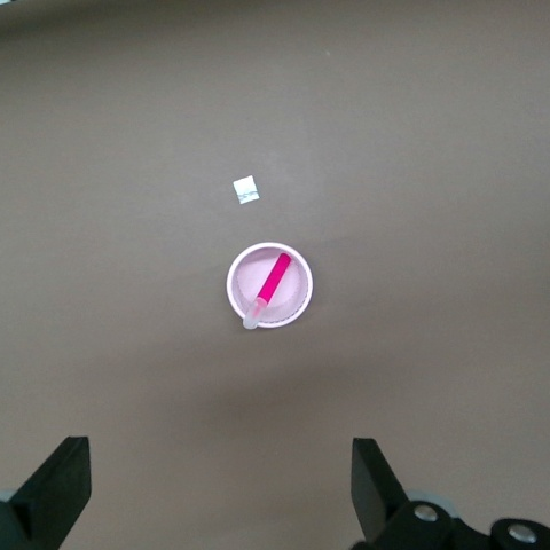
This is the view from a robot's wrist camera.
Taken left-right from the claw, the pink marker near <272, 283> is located 3.5 cm right.
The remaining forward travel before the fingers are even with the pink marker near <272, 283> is 37.9 cm.
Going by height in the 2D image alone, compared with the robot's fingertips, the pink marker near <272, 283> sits higher.
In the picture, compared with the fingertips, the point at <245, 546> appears lower.
